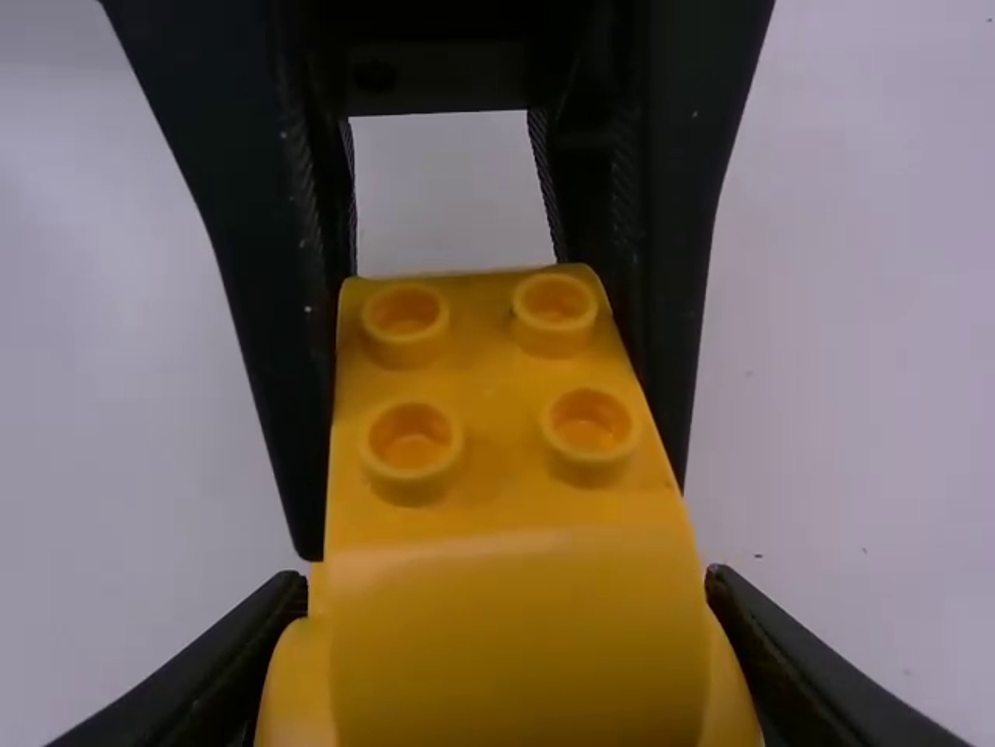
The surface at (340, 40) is 7.0cm above the table.
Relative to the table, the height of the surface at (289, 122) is 7.9cm.
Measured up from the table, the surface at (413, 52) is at 6.7cm.
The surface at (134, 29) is 8.6cm above the table.
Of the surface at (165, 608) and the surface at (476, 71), the surface at (165, 608) is lower.
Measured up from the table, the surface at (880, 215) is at 0.0cm.
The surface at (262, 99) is 8.1cm above the table.
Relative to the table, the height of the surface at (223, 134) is 7.8cm.
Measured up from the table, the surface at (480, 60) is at 6.5cm.
